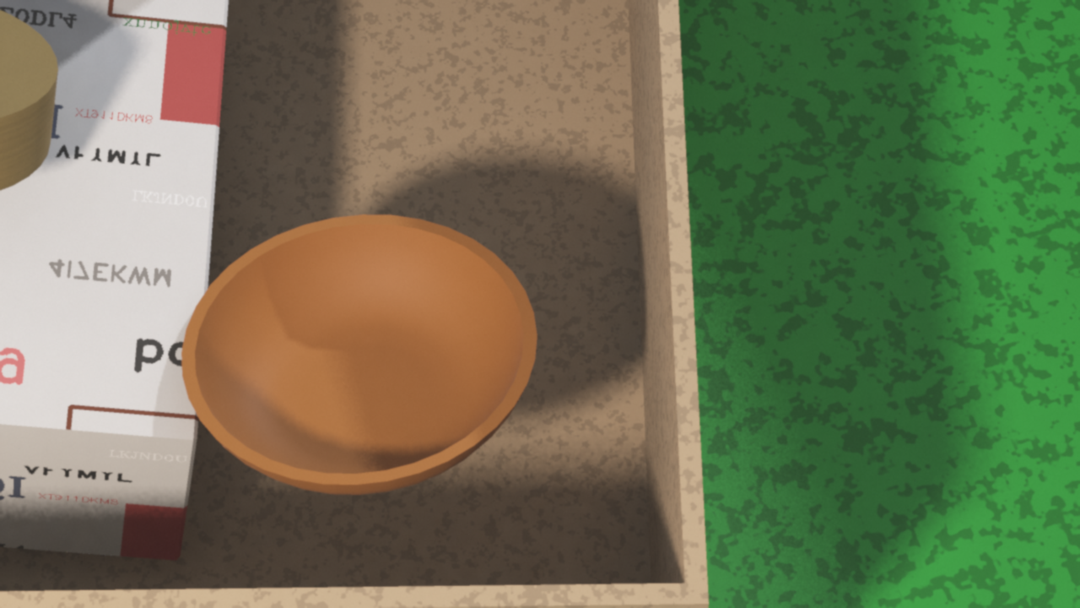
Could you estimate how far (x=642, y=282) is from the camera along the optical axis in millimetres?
726

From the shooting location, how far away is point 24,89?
2.104 ft

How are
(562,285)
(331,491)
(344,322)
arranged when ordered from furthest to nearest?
(562,285), (344,322), (331,491)

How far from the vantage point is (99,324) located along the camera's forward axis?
65.2 centimetres

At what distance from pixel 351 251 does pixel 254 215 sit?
8.6cm

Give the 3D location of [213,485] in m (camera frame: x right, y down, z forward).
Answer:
(-0.080, 0.045, 0.712)

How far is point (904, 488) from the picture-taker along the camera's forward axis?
71.7cm

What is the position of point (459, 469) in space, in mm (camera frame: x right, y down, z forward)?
(-20, 41, 715)

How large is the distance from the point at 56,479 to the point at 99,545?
0.032 m

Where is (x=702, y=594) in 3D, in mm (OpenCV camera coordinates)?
(32, 57, 570)

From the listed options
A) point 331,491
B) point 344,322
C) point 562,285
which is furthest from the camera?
point 562,285

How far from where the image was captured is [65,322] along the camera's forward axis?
651 millimetres

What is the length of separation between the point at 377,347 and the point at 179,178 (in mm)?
62

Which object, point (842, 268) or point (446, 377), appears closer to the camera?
point (446, 377)

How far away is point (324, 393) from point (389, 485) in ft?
0.148

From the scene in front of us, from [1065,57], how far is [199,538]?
26.8cm

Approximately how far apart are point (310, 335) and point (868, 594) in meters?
0.150

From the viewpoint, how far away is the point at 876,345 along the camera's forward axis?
2.419ft

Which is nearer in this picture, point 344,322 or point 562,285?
point 344,322

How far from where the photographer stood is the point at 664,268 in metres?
0.630

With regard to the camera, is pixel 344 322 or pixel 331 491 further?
pixel 344 322

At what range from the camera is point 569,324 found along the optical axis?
0.736 metres

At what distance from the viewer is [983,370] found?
73.4cm
